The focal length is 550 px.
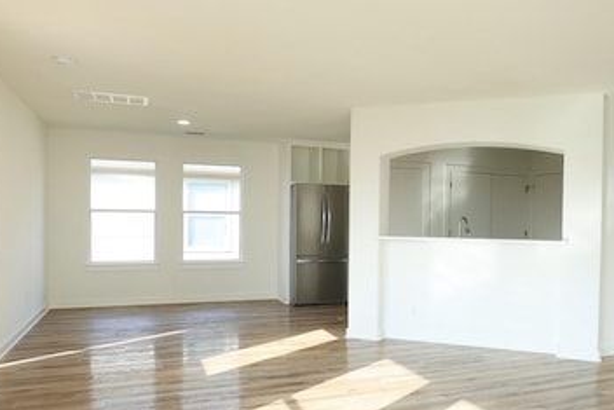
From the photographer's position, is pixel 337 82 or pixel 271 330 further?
pixel 271 330

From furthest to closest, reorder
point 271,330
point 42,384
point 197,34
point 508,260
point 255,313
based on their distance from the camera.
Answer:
point 255,313
point 271,330
point 508,260
point 42,384
point 197,34

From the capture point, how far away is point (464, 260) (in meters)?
5.56

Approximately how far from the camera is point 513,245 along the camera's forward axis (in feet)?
17.4

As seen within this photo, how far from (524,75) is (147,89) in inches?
137

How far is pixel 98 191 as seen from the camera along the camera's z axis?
845 centimetres

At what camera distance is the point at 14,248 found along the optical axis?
5.89 metres

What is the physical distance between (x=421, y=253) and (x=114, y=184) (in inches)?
193

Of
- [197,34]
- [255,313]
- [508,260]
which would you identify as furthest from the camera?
[255,313]

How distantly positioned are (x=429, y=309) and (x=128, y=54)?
146 inches

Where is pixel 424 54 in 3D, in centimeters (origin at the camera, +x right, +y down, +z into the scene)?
(87, -109, 398)

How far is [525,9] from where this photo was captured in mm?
3020

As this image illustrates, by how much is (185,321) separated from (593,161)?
5.07 meters

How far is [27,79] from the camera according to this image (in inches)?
210

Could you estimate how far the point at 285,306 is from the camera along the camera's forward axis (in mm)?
8299

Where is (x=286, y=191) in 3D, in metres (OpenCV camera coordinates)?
(-0.27, -0.20, 8.72)

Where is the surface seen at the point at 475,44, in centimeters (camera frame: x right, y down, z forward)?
(116, -109, 368)

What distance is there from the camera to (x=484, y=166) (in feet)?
29.6

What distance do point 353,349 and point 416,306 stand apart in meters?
0.89

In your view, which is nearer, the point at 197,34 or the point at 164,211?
the point at 197,34

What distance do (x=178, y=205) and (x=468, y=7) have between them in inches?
251

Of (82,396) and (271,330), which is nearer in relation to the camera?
(82,396)

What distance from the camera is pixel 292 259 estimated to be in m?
8.43
